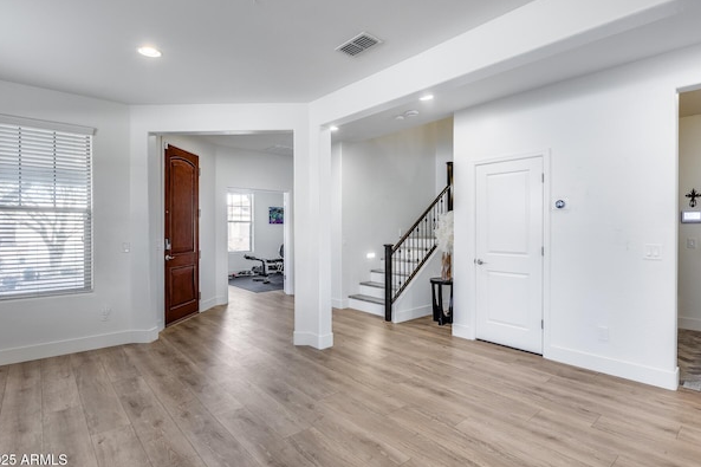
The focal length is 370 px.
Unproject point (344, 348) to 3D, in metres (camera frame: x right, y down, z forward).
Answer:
(-0.06, 1.29, 4.17)

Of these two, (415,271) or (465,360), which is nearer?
(465,360)

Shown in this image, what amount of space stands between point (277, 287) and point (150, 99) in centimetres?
498

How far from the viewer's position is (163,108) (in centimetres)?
440

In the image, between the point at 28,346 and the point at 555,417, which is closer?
the point at 555,417

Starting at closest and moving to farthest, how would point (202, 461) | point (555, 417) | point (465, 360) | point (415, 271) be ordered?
point (202, 461) < point (555, 417) < point (465, 360) < point (415, 271)

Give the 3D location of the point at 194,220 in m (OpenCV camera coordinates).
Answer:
(-2.43, -0.21, 5.81)

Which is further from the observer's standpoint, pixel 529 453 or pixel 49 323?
pixel 49 323

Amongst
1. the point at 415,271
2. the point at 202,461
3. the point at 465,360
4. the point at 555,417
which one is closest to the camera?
the point at 202,461

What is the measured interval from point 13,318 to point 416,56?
4615 millimetres

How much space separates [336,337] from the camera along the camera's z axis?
457 cm

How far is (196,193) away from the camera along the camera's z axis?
5.85 m

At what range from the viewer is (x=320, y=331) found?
417cm

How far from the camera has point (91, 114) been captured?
4.17 metres

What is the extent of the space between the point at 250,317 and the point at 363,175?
2.95 metres

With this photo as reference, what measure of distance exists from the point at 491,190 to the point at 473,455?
2.90 metres

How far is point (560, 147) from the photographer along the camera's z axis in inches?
143

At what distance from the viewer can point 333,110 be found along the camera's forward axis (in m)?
3.94

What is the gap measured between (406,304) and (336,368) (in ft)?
6.98

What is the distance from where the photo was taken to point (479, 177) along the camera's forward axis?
433 cm

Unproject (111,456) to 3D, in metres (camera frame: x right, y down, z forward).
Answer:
(-1.41, 1.32, 2.23)

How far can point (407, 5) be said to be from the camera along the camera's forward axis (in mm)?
2348

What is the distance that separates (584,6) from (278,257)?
1050 cm
